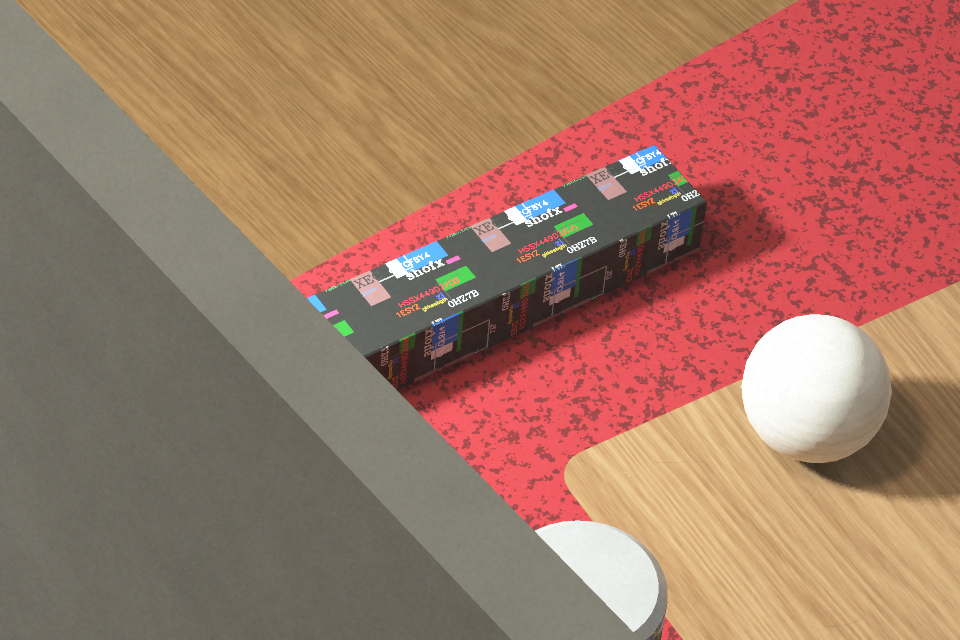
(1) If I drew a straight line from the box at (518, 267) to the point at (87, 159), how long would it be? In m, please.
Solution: 0.74
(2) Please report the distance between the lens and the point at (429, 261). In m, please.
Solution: 1.39
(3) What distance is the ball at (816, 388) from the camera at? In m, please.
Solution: 1.32
